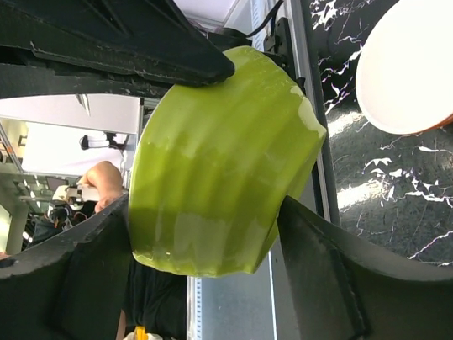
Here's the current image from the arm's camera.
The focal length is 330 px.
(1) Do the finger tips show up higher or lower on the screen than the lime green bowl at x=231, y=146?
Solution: lower
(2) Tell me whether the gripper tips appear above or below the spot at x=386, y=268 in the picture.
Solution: above
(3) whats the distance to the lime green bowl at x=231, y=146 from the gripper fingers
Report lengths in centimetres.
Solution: around 4.7 centimeters
